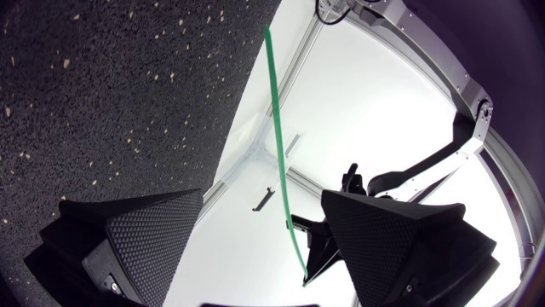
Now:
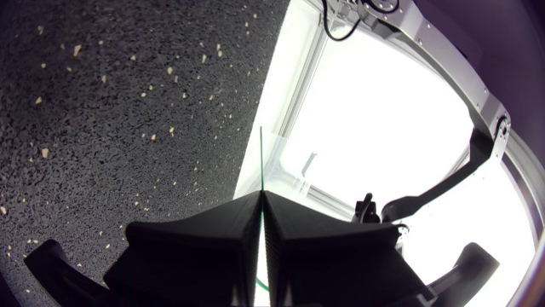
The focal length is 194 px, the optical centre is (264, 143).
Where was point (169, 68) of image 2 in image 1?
[181, 20]
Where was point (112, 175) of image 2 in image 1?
[115, 103]
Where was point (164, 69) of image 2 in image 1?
[177, 20]
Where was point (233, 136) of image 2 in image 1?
[223, 101]
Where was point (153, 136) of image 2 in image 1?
[156, 77]
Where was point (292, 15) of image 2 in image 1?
[289, 1]
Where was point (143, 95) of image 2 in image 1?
[156, 36]
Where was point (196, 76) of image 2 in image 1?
[200, 33]
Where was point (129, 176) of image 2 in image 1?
[128, 110]
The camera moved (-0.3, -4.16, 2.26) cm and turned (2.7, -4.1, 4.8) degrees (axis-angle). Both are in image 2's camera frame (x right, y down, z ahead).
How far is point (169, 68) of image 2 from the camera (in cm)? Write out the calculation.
Same point in image 1: (181, 20)
Lens distortion: too large to triangulate
Estimated depth: about 12.4 cm
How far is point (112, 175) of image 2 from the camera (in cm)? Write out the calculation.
Same point in image 1: (115, 103)
Lens distortion: too large to triangulate
Estimated depth: about 11.3 cm
